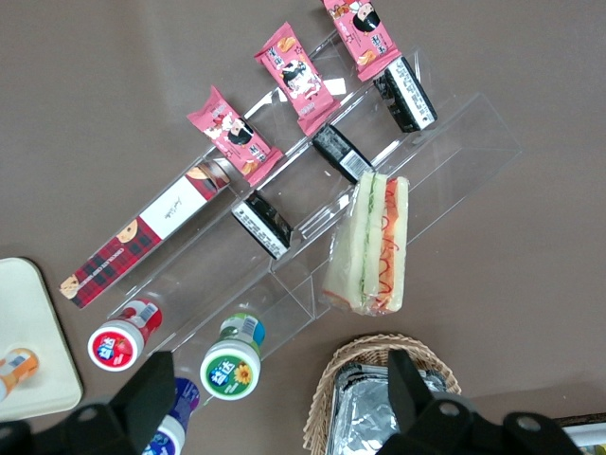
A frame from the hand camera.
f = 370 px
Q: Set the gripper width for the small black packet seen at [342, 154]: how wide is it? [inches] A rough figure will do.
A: 1
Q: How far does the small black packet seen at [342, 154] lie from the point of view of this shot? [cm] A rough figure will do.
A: 39
